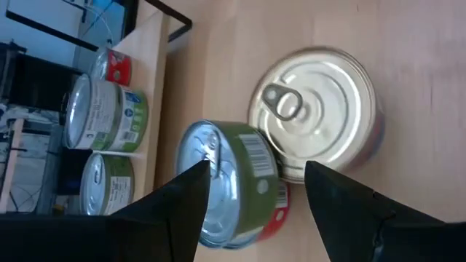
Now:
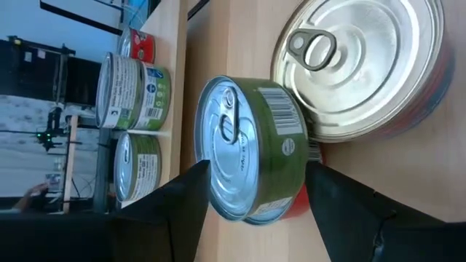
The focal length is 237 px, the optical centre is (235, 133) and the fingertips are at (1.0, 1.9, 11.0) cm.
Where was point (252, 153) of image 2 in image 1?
[233, 190]
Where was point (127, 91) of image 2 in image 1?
[104, 115]
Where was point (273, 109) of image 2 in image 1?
[251, 154]
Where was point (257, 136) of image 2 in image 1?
[238, 177]
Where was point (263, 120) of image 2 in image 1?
[243, 164]
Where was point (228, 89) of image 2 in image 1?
[212, 133]
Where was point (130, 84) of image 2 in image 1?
[108, 108]
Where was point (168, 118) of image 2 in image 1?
[144, 142]
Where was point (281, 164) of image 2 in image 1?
[256, 200]
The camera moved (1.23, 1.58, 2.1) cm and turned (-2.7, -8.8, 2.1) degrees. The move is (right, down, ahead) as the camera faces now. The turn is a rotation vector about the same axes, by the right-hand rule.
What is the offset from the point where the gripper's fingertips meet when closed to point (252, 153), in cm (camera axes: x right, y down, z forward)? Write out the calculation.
Match in image 1: (233, 190)
Lens distortion: small
Without the rotation = (233, 190) rotated by (2.7, 8.8, -2.1) degrees = (271, 178)
Parallax in y = 178 - 153 = 25 px
Pixels from centre = 178 - 133 = 45 px
Depth = (focal length · move down - pixels from centre · move ahead) / parallax = (237 · 1.58 - 45 · 2.1) / 25 = (374.46 - 94.5) / 25 = 279.96 / 25 = 11.2 cm
Right of the camera = (x - centre x) · depth / focal length = (252 - 235) · 11.2 / 237 = 0.8 cm
Down from the camera = (y - centre y) · depth / focal length = (153 - 133) · 11.2 / 237 = 0.9 cm
From the fingertips = (right, down, depth) - fingertips = (0.8, 0.9, 11.2) - (1.0, 1.9, 11.0) = (-0.2, -1.0, 0.2) cm
Between the fingers? maybe
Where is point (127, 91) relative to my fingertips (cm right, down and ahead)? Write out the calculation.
Match in image 1: (104, 115)
Lens distortion: small
Without the rotation = (104, 115) rotated by (2.7, 8.8, -2.1) degrees = (147, 109)
Parallax in x = 147 - 127 = 20 px
Pixels from centre = 147 - 235 = -88 px
Depth = (focal length · move right - pixels from centre · move ahead) / parallax = (237 · 1.23 - (-88) · 2.1) / 20 = (291.51 - (-184.8)) / 20 = 476.31 / 20 = 23.8 cm
Right of the camera = (x - centre x) · depth / focal length = (127 - 235) · 23.8 / 237 = -10.8 cm
Down from the camera = (y - centre y) · depth / focal length = (91 - 133) · 23.8 / 237 = -4.2 cm
From the fingertips = (right, down, depth) - fingertips = (-10.8, -4.2, 23.8) - (1.0, 1.9, 11.0) = (-11.8, -6.1, 12.8) cm
Between the fingers? no
